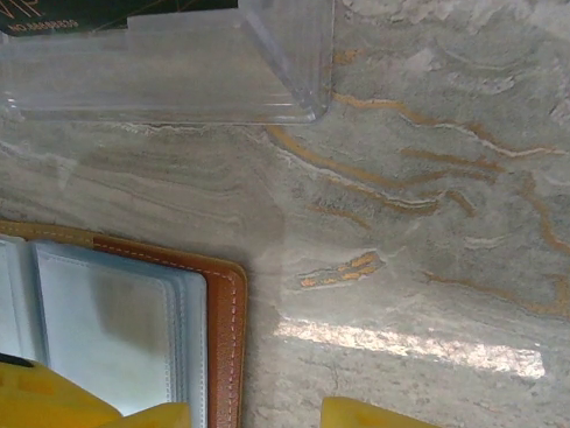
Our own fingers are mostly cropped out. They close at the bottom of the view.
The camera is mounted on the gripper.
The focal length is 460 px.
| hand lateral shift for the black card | left 6 cm |
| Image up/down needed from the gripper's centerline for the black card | up |
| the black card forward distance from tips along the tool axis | 6 cm |
